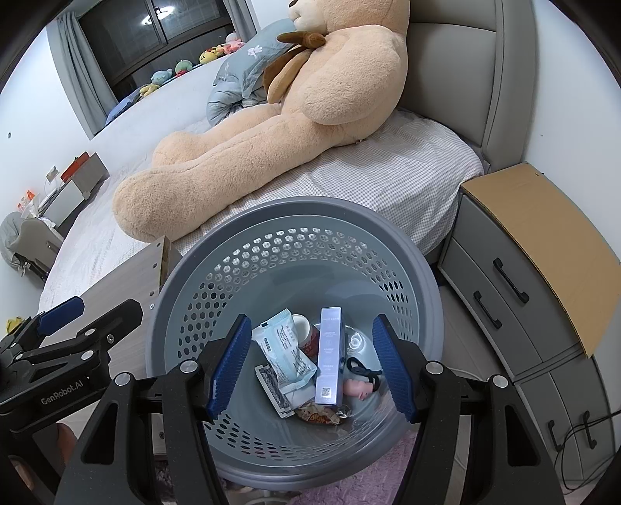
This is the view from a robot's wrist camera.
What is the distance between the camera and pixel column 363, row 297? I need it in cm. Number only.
29.8
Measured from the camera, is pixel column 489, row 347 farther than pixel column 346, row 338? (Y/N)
Y
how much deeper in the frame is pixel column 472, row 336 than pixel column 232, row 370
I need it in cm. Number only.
53.1
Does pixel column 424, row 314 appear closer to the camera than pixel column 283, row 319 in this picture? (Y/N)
Y
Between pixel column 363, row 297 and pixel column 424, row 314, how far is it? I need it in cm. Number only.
15.3
